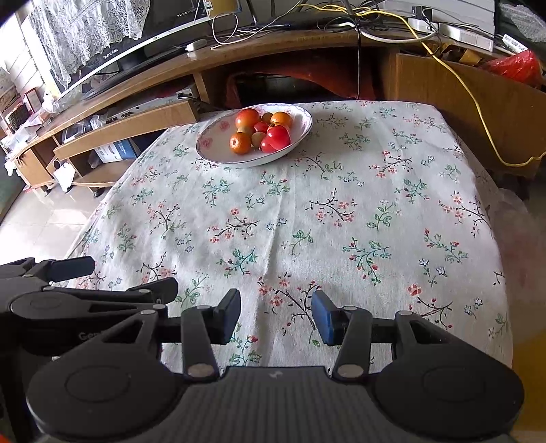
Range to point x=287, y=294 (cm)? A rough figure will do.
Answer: I'd say 23 cm.
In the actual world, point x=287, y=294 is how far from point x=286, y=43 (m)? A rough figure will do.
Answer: Roughly 0.44 m in a straight line.
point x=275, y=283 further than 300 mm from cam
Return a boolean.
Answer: False
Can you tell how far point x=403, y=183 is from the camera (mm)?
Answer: Approximately 274 mm.
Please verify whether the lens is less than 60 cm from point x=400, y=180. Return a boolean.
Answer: True
